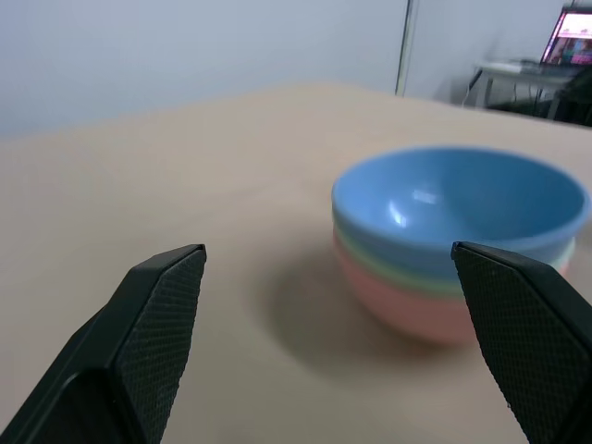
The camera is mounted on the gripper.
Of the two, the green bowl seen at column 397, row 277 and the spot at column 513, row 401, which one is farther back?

the green bowl seen at column 397, row 277

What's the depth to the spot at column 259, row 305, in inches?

approximately 10 inches

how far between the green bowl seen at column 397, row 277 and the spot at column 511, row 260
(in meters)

approximately 0.10 meters

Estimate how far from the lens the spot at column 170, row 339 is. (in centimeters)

approximately 8 centimeters

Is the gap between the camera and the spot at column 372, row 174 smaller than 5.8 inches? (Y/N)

N

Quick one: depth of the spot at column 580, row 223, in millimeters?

approximately 177 millimeters

